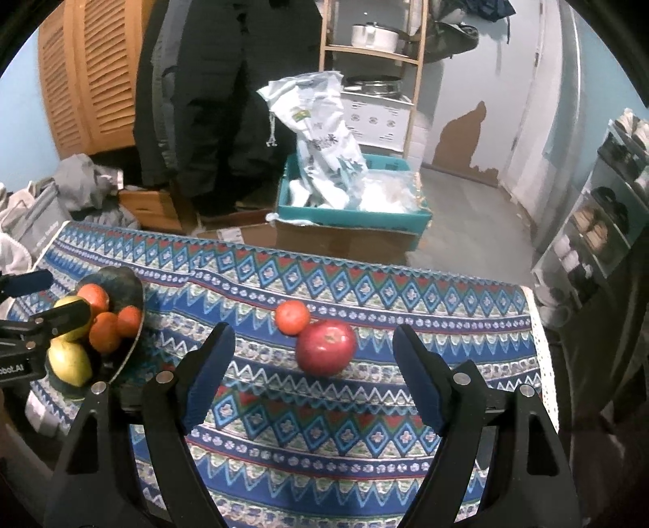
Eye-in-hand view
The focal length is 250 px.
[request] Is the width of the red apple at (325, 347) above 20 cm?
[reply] No.
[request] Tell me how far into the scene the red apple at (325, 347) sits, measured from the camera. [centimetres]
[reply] About 26.2 cm.
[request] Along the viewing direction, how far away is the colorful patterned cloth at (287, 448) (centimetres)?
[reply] About 22.5 cm.
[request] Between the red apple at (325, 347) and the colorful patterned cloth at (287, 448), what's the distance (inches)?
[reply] About 5.1 in.
